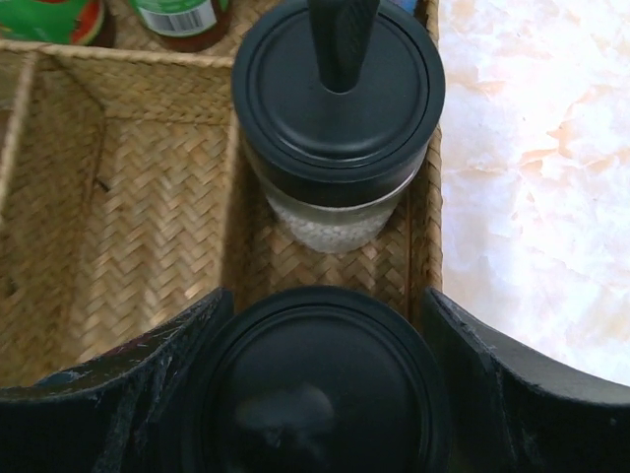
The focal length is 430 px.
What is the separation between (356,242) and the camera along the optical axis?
0.20 meters

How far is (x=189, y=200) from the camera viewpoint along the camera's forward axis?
229 millimetres

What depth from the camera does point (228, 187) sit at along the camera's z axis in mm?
167

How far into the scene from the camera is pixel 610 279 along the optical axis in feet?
0.71

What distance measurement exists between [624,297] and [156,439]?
0.24m

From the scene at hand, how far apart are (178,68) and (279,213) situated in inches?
3.16

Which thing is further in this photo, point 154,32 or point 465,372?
point 154,32

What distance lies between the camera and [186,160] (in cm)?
23.4

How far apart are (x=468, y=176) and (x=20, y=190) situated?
21.0 centimetres

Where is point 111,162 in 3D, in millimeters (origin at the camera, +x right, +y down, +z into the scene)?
(-108, -40, 234)

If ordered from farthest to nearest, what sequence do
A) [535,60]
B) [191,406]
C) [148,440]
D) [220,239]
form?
[535,60]
[220,239]
[191,406]
[148,440]

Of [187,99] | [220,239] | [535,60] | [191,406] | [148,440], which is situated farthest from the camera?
[535,60]

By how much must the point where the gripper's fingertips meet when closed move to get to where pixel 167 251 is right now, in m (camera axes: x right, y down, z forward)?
(-0.081, -0.014, 0.075)

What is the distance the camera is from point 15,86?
197 mm

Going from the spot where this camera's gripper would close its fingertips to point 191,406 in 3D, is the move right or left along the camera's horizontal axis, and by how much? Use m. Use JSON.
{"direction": "left", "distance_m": 0.033}

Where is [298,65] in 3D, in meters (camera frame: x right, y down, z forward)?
(-0.004, -0.048, 0.120)

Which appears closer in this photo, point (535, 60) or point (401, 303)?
point (401, 303)

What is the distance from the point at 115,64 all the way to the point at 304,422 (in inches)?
6.68

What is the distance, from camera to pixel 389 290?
0.712 ft

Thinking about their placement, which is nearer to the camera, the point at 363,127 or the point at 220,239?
the point at 363,127

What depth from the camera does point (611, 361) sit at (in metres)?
0.21

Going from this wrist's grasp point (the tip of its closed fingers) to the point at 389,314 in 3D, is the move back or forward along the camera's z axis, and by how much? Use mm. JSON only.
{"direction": "back", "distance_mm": 41}

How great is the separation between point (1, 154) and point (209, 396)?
0.15 meters

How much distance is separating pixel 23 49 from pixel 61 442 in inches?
7.22

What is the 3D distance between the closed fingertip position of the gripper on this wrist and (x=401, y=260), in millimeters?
82

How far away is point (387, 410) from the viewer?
3.92 inches

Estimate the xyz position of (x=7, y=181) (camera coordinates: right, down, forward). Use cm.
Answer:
(-11.7, -2.1, 16.8)
